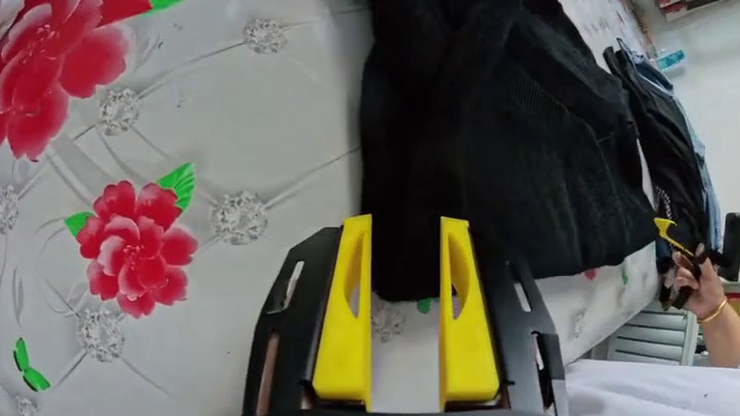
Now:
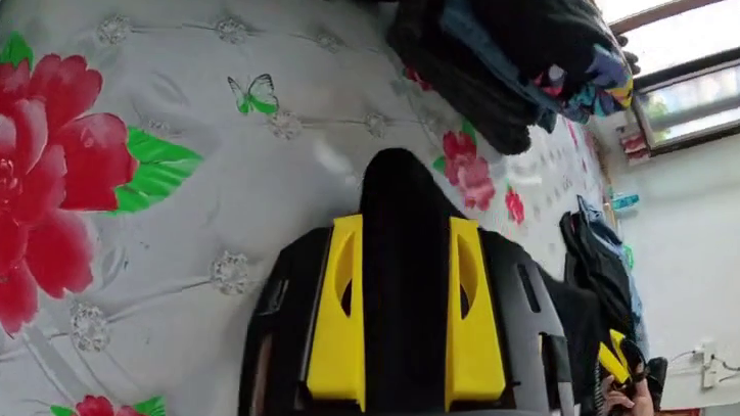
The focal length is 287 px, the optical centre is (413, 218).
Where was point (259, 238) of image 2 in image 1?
[286, 8]
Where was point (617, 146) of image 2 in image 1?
[652, 3]
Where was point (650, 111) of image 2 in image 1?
out of view
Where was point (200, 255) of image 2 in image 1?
[232, 24]
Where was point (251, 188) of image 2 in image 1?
out of view
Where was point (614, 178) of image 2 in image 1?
[655, 37]
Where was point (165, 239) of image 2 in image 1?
[197, 19]
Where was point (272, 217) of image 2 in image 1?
out of view
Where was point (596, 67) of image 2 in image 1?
out of view
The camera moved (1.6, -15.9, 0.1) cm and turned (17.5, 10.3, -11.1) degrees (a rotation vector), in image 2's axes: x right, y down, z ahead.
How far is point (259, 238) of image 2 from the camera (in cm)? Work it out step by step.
Same point in image 1: (286, 8)
Lens distortion: too large to triangulate
Estimated depth: about 23.0 cm
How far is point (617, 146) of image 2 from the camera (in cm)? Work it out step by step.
Same point in image 1: (652, 3)
Lens distortion: too large to triangulate
Estimated depth: about 197.0 cm
